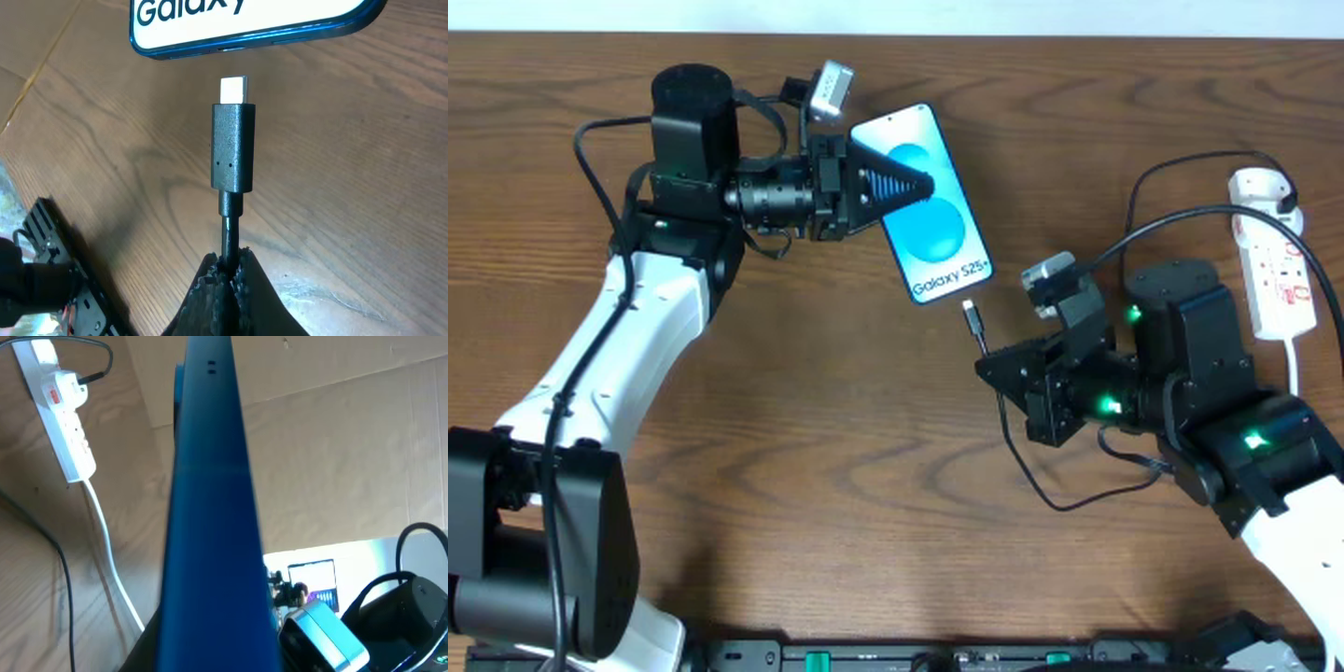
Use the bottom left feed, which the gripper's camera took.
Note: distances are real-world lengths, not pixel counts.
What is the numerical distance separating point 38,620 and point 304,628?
0.336m

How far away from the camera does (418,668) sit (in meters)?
0.254

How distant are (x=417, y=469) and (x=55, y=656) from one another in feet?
2.644

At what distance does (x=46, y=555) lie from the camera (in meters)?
0.430

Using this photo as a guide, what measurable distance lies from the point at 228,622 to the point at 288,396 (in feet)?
2.662

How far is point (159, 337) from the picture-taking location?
80.8 cm

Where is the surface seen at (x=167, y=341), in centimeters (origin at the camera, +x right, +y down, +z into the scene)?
(-13.2, -38.0, 80.8)

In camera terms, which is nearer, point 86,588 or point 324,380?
point 86,588

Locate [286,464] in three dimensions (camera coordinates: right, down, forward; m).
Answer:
(0.149, -0.095, 0.865)

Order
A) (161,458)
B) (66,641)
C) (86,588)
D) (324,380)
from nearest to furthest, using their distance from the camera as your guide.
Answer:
(66,641), (86,588), (324,380), (161,458)

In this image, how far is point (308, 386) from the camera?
2.600ft

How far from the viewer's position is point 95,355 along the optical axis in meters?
0.658

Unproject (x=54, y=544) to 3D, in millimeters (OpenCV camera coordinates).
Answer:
(-222, 52, 446)

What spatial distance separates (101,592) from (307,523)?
557mm

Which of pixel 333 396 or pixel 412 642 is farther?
pixel 333 396

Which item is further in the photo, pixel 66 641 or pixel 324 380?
pixel 324 380

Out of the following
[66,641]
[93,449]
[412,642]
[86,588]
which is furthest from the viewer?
[93,449]

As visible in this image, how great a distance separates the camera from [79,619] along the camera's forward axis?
1.553 ft

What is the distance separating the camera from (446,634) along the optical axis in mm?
244

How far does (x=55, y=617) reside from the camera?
1.405 feet

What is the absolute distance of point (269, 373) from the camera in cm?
79.4

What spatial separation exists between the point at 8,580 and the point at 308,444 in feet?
2.217

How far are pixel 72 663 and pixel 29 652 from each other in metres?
0.077
